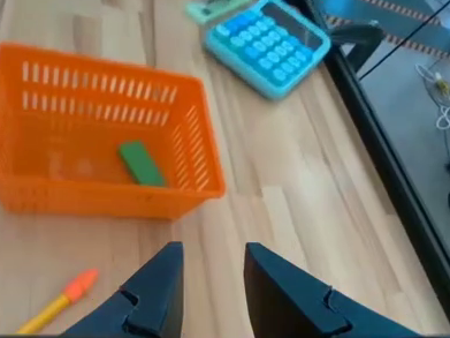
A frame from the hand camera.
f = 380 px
fingertip advance needed to reach the yellow pencil @ <76, 288> (centimeters) = 10.0
fingers to the green eraser block @ <140, 163> forward along the tool axis (centimeters) = 19.2
TCP line-up move for the yellow pencil @ <76, 288> (centimeters) = 7.6 left / 8.0 down
the green eraser block @ <140, 163> left/right of gripper = left
